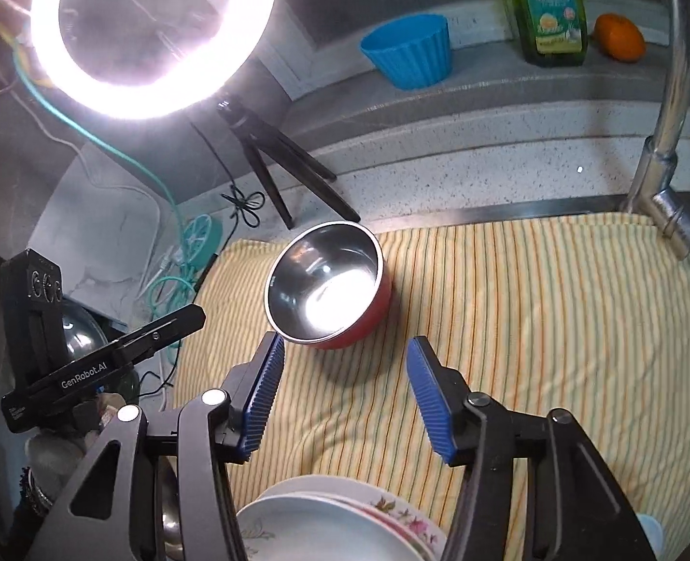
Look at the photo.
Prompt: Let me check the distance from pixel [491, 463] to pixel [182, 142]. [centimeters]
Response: 54.3 centimetres

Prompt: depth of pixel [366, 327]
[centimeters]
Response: 22.9 centimetres

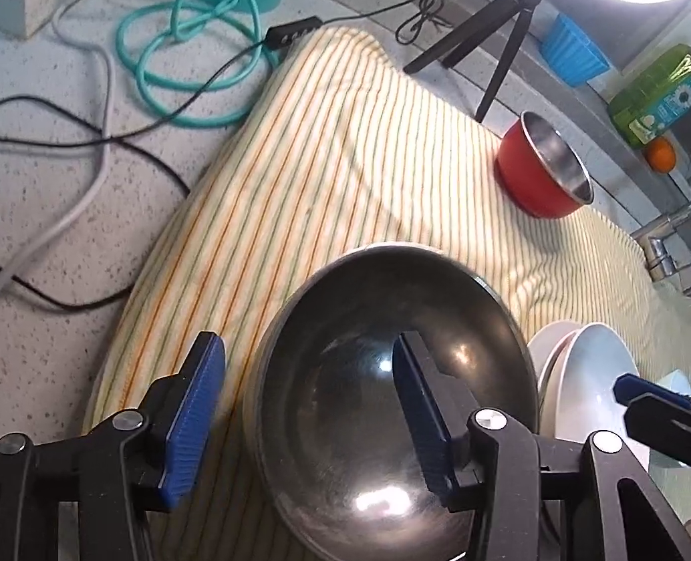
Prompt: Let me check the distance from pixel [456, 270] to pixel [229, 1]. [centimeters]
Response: 33.6 centimetres

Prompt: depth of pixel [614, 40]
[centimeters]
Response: 50.8 centimetres

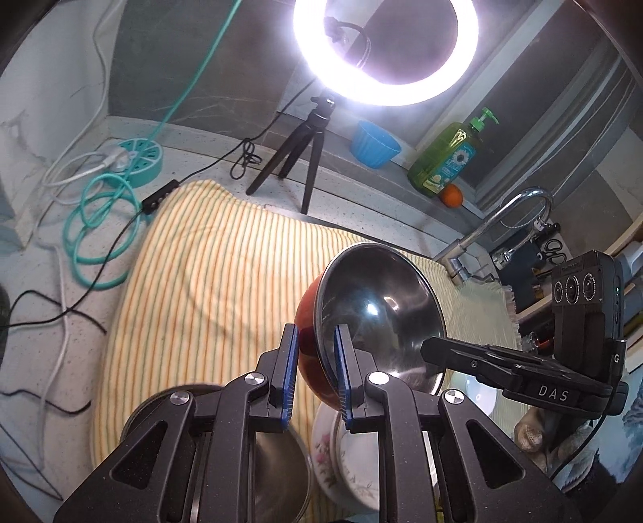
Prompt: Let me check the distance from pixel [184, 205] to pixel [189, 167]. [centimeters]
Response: 14.5 centimetres

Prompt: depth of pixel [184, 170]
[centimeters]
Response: 37.6 centimetres

